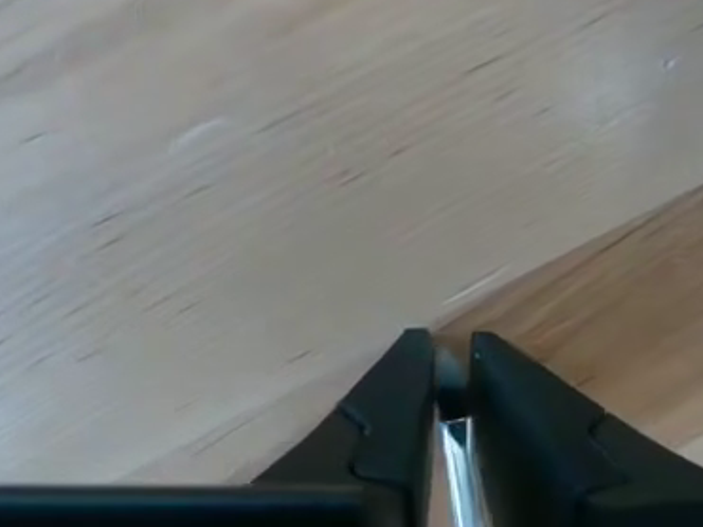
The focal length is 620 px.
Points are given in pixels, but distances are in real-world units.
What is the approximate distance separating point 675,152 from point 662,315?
27 mm

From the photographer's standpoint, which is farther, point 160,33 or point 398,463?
point 160,33

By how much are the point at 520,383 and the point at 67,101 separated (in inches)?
2.94

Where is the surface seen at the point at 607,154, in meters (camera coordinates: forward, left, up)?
(0.092, -0.039, 0.017)

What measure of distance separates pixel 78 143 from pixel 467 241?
0.196 feet

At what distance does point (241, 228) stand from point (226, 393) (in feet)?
0.090

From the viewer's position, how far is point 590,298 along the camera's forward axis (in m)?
0.097

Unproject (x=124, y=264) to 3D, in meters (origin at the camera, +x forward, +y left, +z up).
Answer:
(0.096, 0.035, 0.000)

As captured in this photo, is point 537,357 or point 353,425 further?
point 537,357

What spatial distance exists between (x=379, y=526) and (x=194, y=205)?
6.6 cm

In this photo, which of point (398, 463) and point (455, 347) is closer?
point (398, 463)

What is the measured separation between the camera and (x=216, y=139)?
0.301 ft

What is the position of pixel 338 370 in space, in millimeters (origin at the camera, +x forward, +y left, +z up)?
(100, 2, -17)

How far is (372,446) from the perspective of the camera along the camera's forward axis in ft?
0.211

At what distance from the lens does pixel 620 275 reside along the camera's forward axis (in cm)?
9.6

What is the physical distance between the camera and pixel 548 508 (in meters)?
0.062

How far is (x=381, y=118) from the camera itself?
0.091 meters

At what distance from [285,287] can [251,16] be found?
4.0 centimetres

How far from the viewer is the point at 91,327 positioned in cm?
9.9

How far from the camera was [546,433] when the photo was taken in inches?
2.58

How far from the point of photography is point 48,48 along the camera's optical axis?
0.291ft
